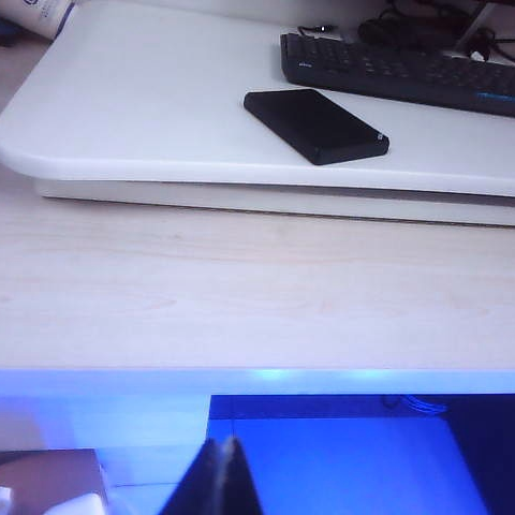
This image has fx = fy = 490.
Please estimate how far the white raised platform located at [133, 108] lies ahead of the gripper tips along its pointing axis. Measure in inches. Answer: 13.9 inches.
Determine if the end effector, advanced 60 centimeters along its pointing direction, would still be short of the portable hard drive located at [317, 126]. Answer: No.
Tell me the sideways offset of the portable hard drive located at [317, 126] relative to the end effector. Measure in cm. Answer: Right: 4.4 centimeters.
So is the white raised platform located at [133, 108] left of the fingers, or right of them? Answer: Left.
